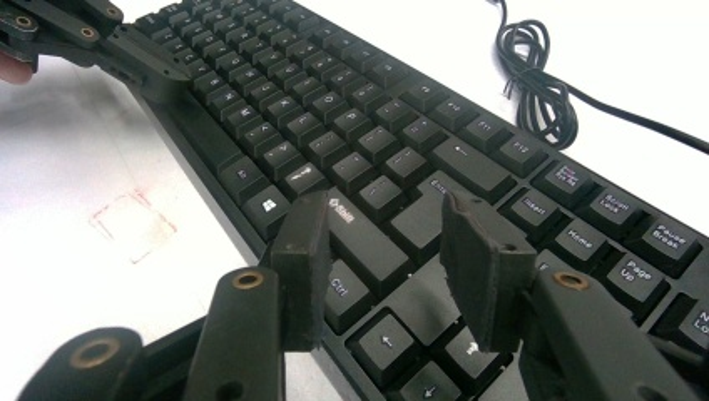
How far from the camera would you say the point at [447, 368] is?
11 cm.
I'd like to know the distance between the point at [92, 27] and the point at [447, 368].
23 cm.
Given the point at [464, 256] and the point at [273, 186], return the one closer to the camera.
The point at [464, 256].
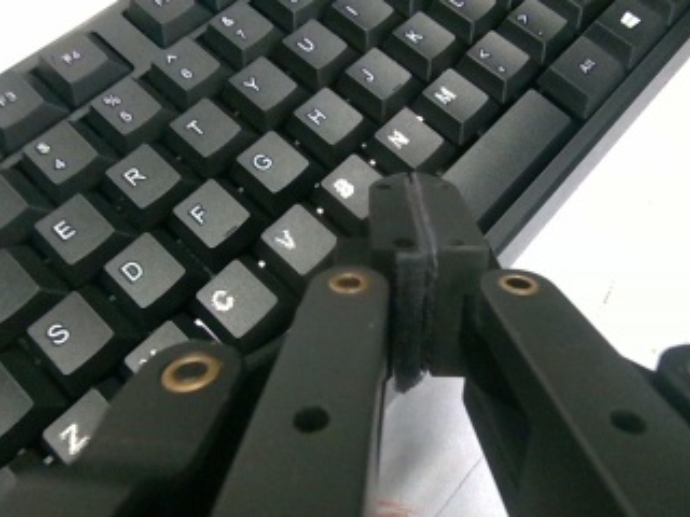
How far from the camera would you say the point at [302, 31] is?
13 cm.
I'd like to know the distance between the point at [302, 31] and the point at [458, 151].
5 cm.
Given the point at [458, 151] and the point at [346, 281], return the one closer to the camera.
The point at [346, 281].
